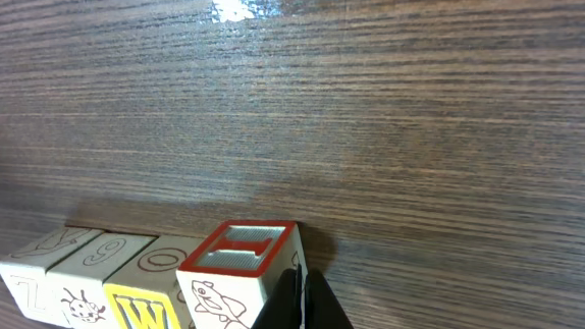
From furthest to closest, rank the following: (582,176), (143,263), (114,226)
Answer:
1. (114,226)
2. (143,263)
3. (582,176)

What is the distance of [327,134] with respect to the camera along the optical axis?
97mm

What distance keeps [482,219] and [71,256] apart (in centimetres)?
14.9

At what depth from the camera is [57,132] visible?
140 millimetres

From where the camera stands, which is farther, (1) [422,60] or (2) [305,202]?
(2) [305,202]

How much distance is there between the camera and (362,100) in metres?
0.089

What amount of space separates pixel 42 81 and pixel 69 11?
34 millimetres

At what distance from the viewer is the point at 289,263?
10.4cm

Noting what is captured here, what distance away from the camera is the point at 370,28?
82 millimetres

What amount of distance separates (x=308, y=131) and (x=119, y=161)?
81 mm

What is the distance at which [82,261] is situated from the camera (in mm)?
129

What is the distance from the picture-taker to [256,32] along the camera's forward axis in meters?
0.093

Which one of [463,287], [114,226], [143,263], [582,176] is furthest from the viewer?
[114,226]

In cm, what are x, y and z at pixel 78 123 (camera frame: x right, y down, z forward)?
(-8.5, -1.6, 13.3)

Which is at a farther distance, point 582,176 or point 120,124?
point 120,124

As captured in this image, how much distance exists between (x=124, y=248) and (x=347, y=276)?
0.088 metres

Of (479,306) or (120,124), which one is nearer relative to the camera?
(479,306)

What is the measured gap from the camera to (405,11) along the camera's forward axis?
0.078 metres

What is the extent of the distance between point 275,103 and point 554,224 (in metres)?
0.082

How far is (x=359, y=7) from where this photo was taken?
0.268 feet

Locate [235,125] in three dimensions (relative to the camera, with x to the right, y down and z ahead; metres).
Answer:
(-0.018, -0.012, 0.107)

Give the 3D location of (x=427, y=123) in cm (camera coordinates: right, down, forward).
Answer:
(3.6, -1.1, 8.6)
